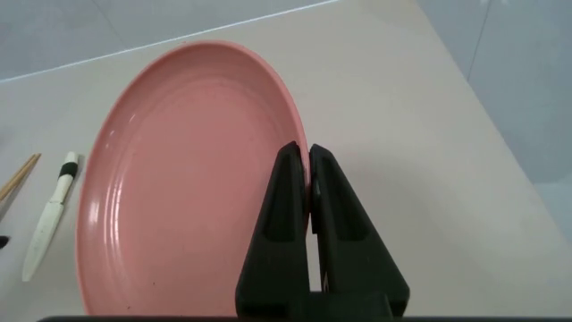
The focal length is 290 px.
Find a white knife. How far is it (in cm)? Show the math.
Pixel: (50, 216)
Edges: (24, 281), (75, 153)
Span in the image = √((75 - 24)² + (281 - 153)²) = 138 px
Physical span ≈ 18.4 cm
Distance = focal length × physical span / span in the image = 290 × 18.4 / 138 = 38.7 cm
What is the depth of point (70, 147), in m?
0.492
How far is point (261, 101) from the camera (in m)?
0.146
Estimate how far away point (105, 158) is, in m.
0.185
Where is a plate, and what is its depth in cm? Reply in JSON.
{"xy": [201, 123], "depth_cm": 16.7}
